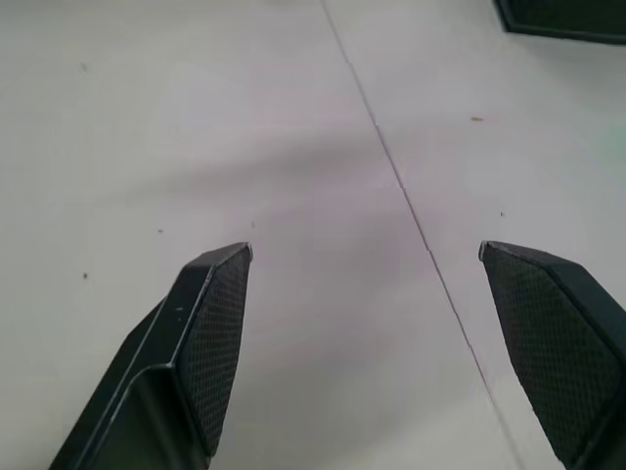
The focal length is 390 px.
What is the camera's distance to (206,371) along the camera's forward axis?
0.223ft

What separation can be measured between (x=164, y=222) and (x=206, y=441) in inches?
4.90

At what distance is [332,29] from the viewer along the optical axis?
0.256 metres

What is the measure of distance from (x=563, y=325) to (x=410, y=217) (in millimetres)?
158

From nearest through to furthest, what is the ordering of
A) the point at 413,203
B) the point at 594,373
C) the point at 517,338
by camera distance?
the point at 594,373 → the point at 517,338 → the point at 413,203

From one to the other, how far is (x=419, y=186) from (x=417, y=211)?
17 mm

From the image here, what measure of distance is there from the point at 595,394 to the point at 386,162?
0.186m

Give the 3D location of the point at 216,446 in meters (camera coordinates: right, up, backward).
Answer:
(-0.017, -0.039, -0.071)

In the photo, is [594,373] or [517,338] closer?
[594,373]

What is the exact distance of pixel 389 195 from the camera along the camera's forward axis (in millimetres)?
223

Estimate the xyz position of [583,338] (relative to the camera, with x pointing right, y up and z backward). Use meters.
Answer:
(0.045, -0.017, -0.063)

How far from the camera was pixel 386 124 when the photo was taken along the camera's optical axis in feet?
0.792

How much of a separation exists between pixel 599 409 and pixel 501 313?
34mm

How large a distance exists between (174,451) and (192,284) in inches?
1.09

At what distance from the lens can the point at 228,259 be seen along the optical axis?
0.082 metres

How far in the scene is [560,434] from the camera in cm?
6.8

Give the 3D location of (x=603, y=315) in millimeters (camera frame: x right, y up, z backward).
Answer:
(48, -13, -62)

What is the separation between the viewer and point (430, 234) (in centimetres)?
22.3

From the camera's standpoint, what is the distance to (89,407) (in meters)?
0.054

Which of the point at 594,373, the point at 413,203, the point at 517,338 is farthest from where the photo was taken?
the point at 413,203

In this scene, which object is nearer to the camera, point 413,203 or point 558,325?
point 558,325

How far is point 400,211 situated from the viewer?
0.726ft
